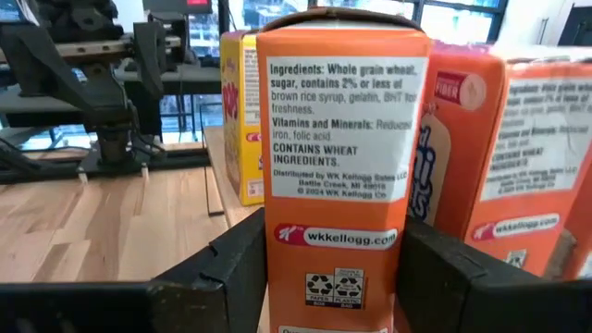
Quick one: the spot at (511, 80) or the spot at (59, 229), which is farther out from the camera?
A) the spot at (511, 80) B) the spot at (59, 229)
B) the spot at (59, 229)

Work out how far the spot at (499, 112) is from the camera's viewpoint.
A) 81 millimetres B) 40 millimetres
A) 81 millimetres

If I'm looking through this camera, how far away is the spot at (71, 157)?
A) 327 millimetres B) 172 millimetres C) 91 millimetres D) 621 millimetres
D) 621 millimetres

